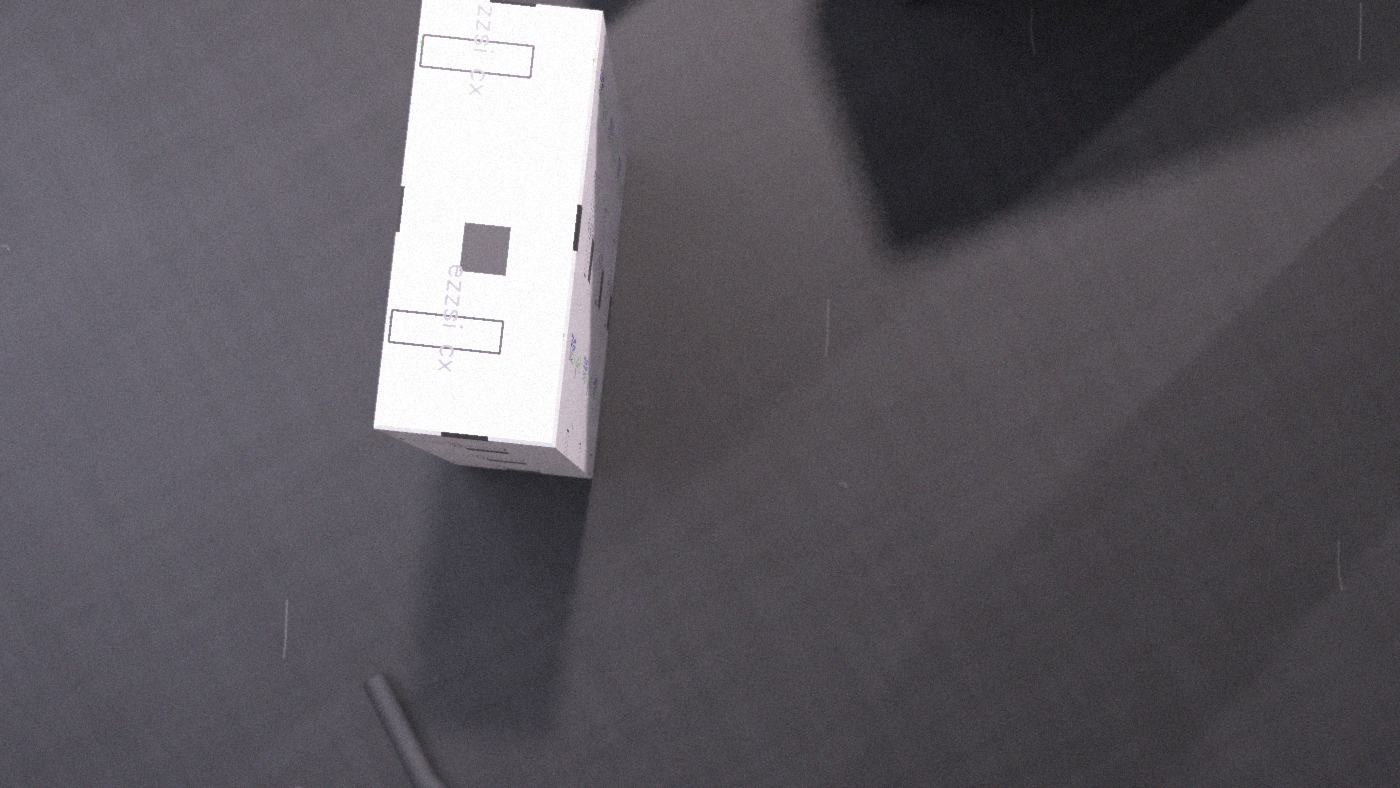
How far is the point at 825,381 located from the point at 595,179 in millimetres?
146

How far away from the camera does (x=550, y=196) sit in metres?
0.495

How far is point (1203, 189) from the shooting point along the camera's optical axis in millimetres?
666

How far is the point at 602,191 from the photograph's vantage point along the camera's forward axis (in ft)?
1.853

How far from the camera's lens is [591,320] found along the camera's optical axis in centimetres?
57.5

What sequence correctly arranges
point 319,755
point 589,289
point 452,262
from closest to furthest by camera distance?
point 452,262 → point 589,289 → point 319,755

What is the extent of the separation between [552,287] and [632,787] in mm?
203

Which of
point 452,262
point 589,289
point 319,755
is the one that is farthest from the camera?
point 319,755

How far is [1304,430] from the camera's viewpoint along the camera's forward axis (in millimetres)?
661

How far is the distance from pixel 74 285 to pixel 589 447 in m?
0.148

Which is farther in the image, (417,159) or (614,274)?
(614,274)

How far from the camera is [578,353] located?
1.764ft

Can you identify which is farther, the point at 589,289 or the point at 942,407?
the point at 942,407

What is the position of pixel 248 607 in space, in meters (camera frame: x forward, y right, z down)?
(0.658, -0.117, 0.056)

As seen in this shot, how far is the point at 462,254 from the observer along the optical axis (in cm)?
49.4

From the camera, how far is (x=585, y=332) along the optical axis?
0.556 meters

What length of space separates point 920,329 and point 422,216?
0.203 metres

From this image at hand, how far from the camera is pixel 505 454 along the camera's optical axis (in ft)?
1.819

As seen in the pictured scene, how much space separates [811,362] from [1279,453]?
0.408 ft

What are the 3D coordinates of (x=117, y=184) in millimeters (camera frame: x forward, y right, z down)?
(666, -153, -55)

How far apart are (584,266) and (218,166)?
0.177m

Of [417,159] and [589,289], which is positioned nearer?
[417,159]

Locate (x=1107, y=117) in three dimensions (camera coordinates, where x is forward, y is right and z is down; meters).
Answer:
(0.667, 0.107, -0.073)
